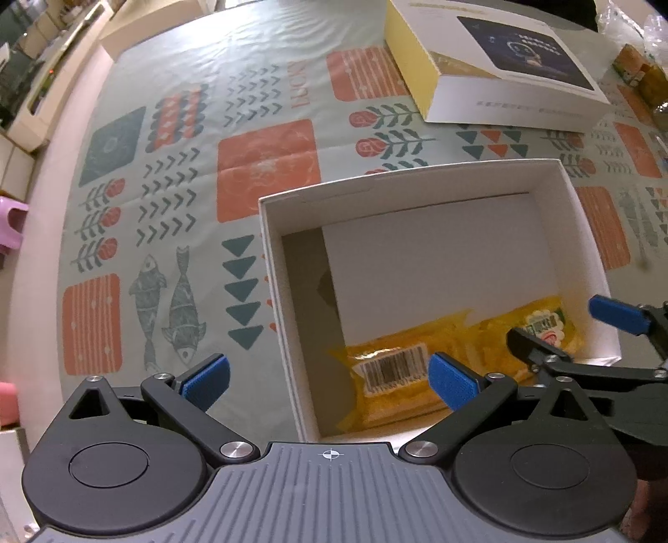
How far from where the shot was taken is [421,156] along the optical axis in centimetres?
27.7

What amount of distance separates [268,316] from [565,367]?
21.3 centimetres

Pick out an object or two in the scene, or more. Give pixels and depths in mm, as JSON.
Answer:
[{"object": "open white box", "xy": [267, 234], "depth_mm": 195}, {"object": "barcode", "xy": [393, 370], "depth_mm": 195}]

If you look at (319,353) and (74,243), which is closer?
(319,353)

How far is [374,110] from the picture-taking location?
29.1 centimetres

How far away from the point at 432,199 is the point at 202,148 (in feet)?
0.78

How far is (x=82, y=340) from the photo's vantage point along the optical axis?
0.25 m

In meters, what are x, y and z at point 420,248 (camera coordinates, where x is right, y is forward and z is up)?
(0.073, 0.248, 0.031)

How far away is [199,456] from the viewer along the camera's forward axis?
56 millimetres

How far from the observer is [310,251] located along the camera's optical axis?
0.25 meters

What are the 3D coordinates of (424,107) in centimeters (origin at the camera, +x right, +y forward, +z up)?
(9.5, 27.0, 18.1)

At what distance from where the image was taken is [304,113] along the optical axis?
0.965 ft

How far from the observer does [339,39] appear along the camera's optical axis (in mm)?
323

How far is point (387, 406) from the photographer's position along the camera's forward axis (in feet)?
0.64

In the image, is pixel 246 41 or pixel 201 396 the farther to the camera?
pixel 246 41

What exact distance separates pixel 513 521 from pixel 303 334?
0.21 m

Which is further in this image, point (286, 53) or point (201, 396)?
point (286, 53)

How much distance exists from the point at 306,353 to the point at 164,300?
14.1 centimetres
